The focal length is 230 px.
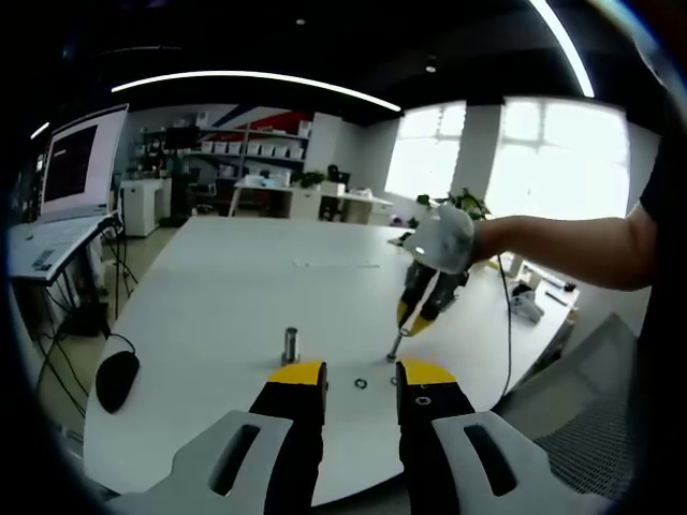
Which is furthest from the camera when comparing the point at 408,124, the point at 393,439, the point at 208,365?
the point at 408,124

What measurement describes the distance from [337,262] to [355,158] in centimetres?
549.7

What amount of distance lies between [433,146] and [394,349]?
12.225ft

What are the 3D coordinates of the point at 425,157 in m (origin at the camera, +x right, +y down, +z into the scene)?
(1.157, -1.742, 3.423)

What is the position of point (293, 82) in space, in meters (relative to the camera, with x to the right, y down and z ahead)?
(-1.370, -3.867, 3.649)

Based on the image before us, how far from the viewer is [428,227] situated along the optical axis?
0.247 m

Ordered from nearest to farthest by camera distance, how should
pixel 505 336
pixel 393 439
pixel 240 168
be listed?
pixel 393 439 < pixel 505 336 < pixel 240 168

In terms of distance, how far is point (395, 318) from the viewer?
1.650 ft

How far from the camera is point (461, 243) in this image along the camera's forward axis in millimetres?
232

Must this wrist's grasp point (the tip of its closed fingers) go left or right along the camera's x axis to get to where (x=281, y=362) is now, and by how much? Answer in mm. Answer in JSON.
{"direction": "left", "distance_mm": 115}

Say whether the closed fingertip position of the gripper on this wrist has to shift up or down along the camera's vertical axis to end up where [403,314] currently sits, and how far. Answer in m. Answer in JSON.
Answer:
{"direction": "down", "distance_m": 0.034}

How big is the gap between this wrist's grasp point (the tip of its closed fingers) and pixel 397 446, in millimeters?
213

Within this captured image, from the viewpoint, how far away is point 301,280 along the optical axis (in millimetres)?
579

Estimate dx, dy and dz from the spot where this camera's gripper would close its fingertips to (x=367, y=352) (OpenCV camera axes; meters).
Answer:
(0.022, 0.113, 0.257)

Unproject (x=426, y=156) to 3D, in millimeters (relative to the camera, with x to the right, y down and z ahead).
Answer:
(1173, -1757, 3408)

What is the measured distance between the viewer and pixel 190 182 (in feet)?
11.704

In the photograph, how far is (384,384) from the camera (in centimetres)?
31.6

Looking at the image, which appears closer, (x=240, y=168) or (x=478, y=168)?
(x=478, y=168)

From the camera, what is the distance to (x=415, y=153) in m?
3.641

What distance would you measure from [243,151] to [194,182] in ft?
4.281

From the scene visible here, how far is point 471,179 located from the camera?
99.60 inches

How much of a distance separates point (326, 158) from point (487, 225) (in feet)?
18.469

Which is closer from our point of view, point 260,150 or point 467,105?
point 467,105

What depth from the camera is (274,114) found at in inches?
172.93

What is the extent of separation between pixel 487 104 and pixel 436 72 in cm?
91.7

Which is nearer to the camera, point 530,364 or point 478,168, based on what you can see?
point 530,364

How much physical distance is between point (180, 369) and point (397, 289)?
0.571 metres
